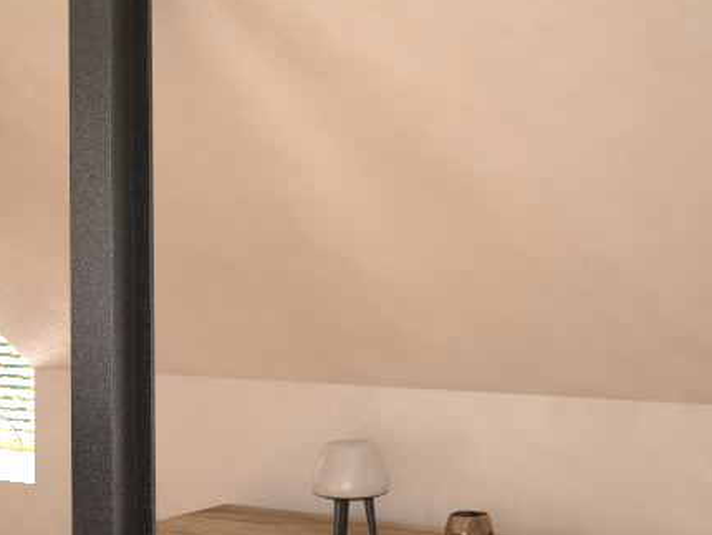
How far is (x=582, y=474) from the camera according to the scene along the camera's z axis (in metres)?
4.54

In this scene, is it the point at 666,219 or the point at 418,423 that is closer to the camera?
the point at 666,219

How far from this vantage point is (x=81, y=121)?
11.0ft

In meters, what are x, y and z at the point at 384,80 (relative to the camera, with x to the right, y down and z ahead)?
(0.07, -0.47, 3.63)

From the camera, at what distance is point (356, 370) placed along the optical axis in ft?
16.2

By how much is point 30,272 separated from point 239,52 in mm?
1810

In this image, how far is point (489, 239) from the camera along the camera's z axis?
13.2ft

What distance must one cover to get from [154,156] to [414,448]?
134cm

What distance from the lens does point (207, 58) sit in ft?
12.6

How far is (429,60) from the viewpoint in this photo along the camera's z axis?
3.51 m

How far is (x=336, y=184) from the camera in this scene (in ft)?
13.4

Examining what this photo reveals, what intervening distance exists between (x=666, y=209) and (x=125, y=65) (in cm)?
137

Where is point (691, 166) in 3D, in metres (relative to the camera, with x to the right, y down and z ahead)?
(0.80, -0.24, 3.47)

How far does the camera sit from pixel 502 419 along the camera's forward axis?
4702 millimetres

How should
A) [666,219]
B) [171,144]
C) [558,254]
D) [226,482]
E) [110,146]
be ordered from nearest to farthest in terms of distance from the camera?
[110,146] → [666,219] → [558,254] → [171,144] → [226,482]

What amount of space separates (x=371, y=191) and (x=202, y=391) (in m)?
1.64

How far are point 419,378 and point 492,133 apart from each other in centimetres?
138

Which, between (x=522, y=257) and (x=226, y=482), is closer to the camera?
(x=522, y=257)

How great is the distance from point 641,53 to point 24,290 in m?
2.90

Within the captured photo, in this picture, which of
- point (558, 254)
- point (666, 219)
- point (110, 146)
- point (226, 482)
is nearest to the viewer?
point (110, 146)

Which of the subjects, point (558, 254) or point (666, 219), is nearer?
point (666, 219)

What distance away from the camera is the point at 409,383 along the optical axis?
4.88 m

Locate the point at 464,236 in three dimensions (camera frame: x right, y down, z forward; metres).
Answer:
(0.30, -0.09, 4.06)
